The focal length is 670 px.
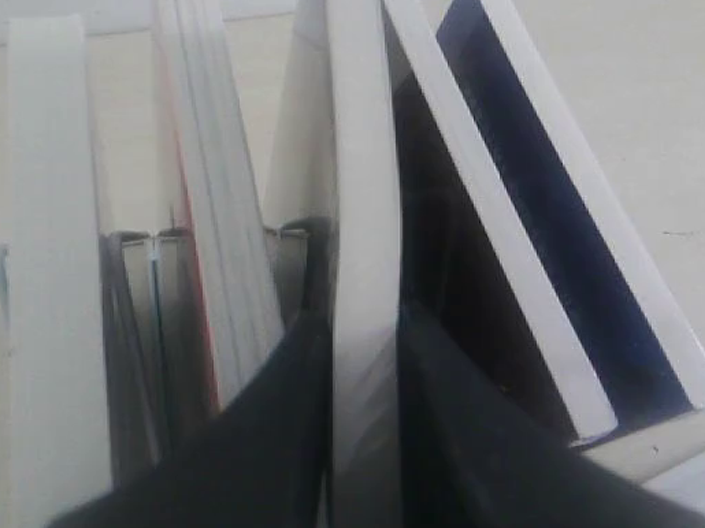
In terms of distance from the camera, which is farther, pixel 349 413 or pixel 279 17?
pixel 279 17

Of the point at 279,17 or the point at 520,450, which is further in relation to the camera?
the point at 279,17

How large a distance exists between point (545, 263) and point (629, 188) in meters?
0.291

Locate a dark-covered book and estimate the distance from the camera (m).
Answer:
(356, 185), 0.114 m

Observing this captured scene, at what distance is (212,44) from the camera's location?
182mm

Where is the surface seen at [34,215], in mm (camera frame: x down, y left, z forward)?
(-11, 70, 149)

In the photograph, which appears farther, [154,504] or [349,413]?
[349,413]

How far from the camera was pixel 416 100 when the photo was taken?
0.192 metres

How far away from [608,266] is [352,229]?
95 mm

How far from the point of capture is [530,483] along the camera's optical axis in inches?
2.59

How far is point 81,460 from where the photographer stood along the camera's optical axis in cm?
13.0

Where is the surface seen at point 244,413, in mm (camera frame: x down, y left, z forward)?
(17, 13, 81)

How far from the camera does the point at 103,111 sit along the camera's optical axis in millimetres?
415

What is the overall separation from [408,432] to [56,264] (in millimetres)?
87

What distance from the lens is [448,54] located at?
0.791 feet

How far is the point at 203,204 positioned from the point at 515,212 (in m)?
0.079

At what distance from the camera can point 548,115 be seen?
0.195 meters

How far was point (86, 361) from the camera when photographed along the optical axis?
13.7cm
